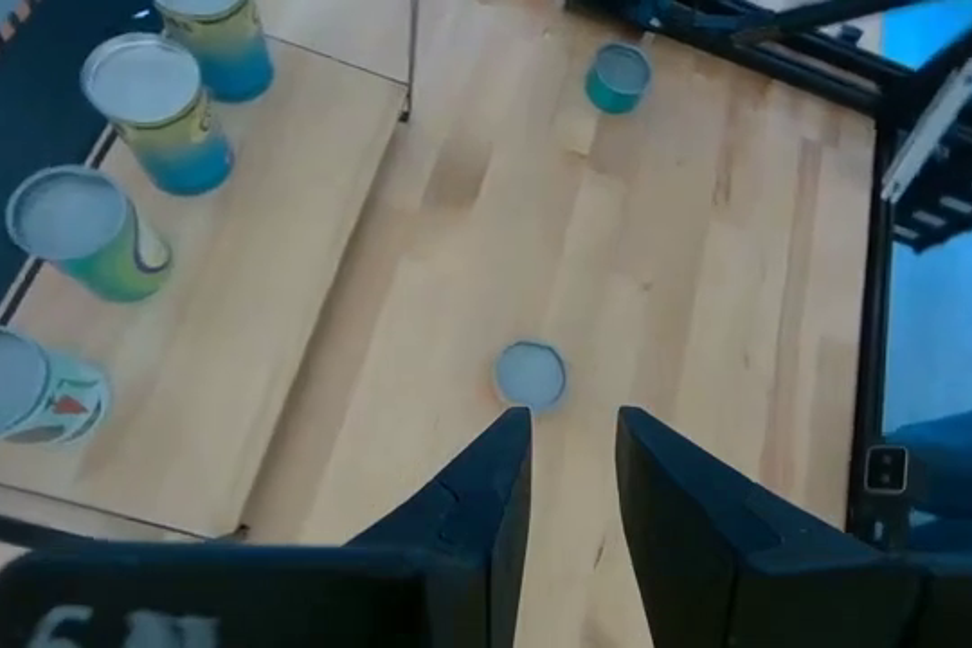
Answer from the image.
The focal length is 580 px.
**Which direction and how far sideways to align the fingertips with the blue-and-yellow tin can at column 213, row 26 (cm)?**
Left by 22.8 centimetres.

**if the hand moves 50 centimetres straight ahead, does it still fall short of the blue-and-yellow tin can at column 213, row 26**
No.

**From the camera's perspective on the wrist, up or down to point at the blue-and-yellow tin can at column 213, row 26?**
Up.

